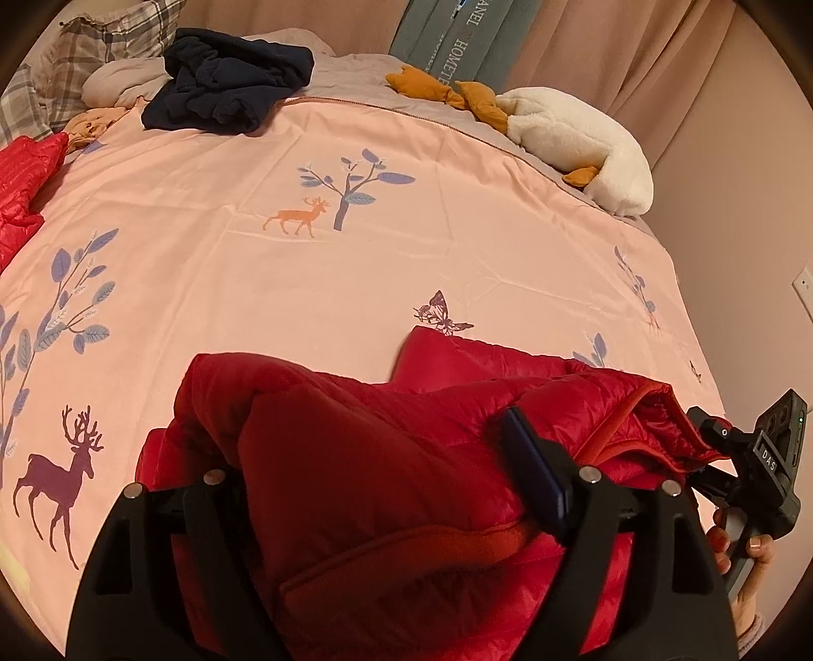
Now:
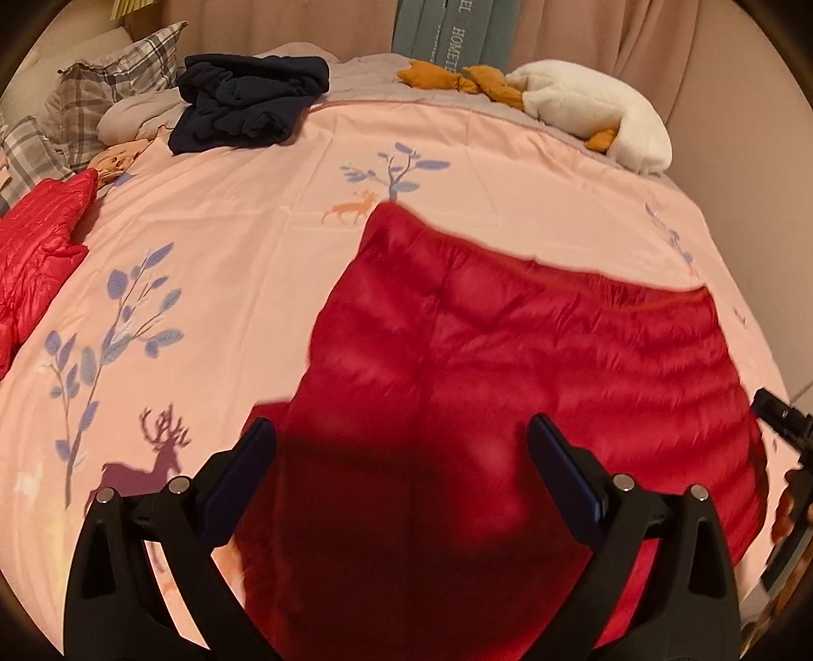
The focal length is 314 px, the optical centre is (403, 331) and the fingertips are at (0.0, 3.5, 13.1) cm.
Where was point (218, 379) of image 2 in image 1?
[132, 387]
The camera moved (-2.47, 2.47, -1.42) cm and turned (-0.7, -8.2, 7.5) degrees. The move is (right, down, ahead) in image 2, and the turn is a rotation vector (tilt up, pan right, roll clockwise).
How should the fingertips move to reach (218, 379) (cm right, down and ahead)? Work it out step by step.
Same point in image 1: (132, 387)
Lens distortion: too large to triangulate
Estimated depth ≈ 19.3 cm
Right of the camera ≈ -13.1 cm
Down from the camera ≈ 3.4 cm
Offset = (right, down, depth) - fingertips = (-13.1, 3.4, 19.3) - (0.0, 3.5, 13.1) = (-13.1, -0.1, 6.2) cm
Is that point where the fingertips would close? no
